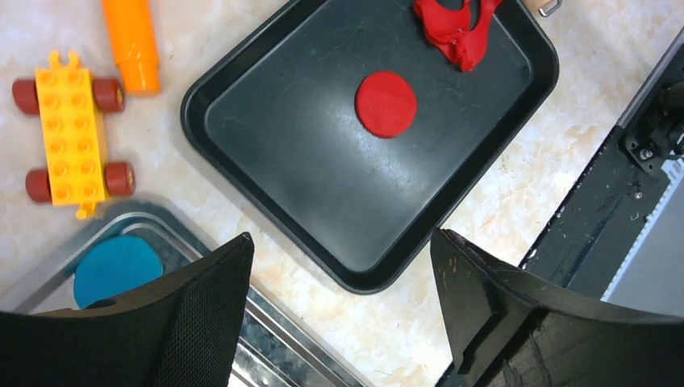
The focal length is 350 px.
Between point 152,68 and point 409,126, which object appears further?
point 409,126

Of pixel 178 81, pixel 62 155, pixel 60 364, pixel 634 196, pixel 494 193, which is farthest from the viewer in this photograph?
pixel 634 196

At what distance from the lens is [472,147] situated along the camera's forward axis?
1.231 ft

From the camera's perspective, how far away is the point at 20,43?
0.26 meters

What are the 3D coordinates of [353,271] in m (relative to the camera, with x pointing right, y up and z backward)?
(0.006, -0.074, -0.334)

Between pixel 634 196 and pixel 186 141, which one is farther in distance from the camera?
pixel 634 196

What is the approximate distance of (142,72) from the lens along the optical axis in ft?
0.85

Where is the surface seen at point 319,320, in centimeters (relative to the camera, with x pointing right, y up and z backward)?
(-2.6, -11.9, -32.7)

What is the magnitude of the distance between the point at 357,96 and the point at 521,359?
28.9cm

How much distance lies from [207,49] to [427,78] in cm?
21.1

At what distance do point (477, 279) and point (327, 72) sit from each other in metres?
0.27

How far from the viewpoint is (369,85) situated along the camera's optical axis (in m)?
0.34

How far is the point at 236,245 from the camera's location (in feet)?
0.41

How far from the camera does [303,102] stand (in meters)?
0.32

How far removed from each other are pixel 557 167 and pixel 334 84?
284mm

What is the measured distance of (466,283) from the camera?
109 mm

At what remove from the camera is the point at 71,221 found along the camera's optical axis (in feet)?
0.88

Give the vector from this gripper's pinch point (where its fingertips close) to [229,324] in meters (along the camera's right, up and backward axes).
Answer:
(-0.039, -0.024, 0.036)

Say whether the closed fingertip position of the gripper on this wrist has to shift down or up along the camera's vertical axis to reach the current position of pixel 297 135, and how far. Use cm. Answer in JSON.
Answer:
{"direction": "up", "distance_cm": 7.2}

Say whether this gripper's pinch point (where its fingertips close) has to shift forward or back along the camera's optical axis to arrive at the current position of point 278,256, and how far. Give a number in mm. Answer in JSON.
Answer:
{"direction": "forward", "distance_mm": 166}

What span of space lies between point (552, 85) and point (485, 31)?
9.3 cm

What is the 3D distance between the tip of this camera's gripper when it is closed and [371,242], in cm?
19.5

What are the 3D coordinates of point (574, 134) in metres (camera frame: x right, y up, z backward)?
(0.276, 0.072, -0.420)

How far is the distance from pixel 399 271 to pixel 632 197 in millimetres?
342

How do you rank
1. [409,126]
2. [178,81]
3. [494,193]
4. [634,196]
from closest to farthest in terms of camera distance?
[178,81], [409,126], [494,193], [634,196]

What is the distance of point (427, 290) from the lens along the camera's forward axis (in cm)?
36.0

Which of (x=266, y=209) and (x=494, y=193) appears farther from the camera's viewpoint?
(x=494, y=193)
